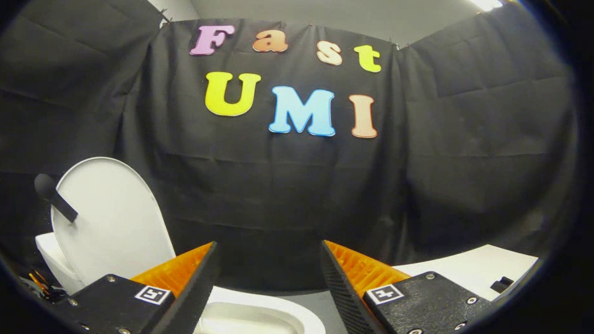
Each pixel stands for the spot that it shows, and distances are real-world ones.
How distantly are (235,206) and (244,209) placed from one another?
0.048 meters

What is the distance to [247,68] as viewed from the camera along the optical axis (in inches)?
44.18

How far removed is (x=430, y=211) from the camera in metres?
0.958

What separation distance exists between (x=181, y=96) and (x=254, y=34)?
0.711m

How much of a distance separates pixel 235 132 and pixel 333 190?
651mm

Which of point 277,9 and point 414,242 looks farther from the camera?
point 277,9

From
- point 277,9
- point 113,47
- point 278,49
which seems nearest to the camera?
point 113,47

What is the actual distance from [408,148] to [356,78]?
61.9 centimetres

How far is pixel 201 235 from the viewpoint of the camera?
0.997 meters

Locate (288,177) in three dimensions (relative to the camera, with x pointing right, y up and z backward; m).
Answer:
(-0.041, -0.067, -1.115)

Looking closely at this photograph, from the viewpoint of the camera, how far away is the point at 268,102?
1.123m

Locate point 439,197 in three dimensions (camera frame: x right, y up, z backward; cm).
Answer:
(76.2, -19.1, -92.2)

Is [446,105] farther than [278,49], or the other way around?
[278,49]

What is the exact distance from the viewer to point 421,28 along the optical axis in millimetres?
1349

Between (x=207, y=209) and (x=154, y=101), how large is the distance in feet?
2.530

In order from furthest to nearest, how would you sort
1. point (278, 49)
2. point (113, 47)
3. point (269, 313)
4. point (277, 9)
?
1. point (277, 9)
2. point (278, 49)
3. point (113, 47)
4. point (269, 313)

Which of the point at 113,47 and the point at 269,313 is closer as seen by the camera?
the point at 269,313

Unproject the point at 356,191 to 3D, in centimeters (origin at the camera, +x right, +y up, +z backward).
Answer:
(34.5, -16.3, -118.0)

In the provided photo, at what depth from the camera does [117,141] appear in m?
0.879

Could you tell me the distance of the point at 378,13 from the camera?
1.395 metres

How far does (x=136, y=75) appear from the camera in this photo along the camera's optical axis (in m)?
0.932

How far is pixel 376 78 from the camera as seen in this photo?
1.281 m

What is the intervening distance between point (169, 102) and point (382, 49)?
157.2 centimetres
